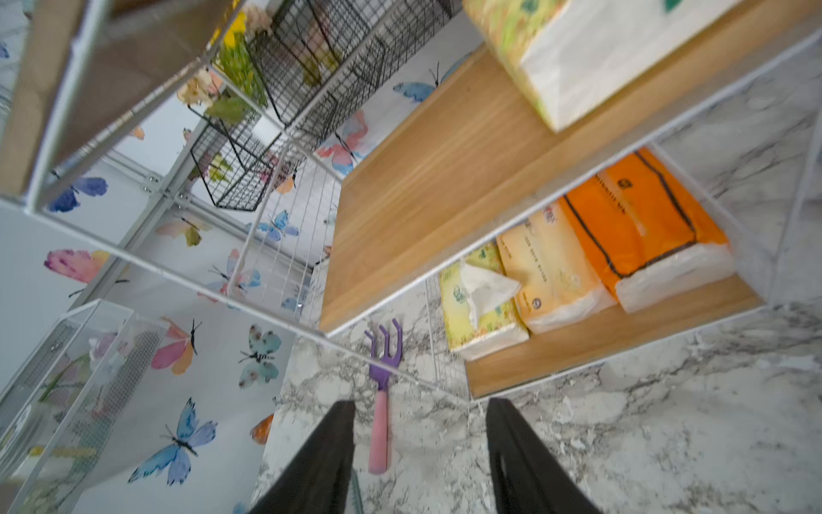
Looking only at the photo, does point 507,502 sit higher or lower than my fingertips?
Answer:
lower
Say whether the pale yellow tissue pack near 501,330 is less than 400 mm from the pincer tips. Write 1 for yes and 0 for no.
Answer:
1
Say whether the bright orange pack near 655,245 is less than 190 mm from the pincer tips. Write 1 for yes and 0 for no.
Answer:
0
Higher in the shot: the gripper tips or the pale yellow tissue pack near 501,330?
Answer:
the pale yellow tissue pack near 501,330
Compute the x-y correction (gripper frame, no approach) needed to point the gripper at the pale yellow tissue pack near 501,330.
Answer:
right by 99 mm, then down by 132 mm
